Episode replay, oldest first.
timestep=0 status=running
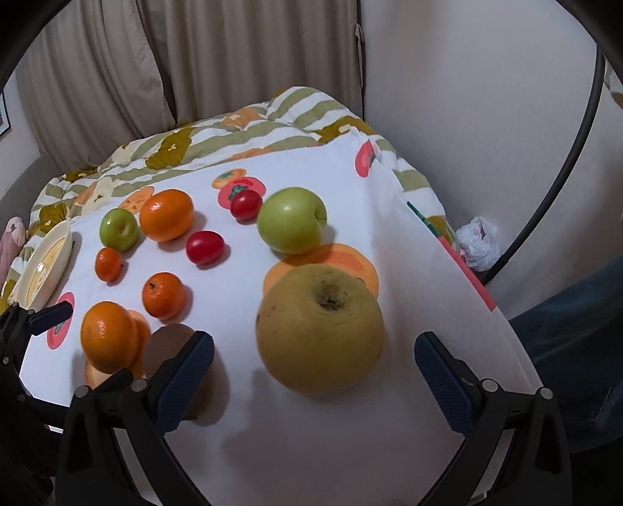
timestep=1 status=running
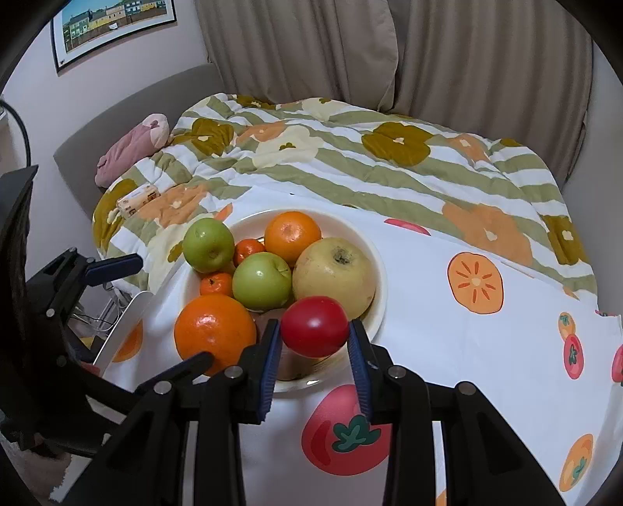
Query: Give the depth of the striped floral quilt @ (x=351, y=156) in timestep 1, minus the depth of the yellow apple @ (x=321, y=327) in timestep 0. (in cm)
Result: 61.1
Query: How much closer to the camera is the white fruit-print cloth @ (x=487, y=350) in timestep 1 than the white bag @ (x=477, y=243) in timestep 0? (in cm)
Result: 34.7
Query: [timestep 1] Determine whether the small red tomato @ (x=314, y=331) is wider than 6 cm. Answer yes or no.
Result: no
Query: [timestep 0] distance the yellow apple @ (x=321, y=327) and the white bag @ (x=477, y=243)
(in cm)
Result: 61.9
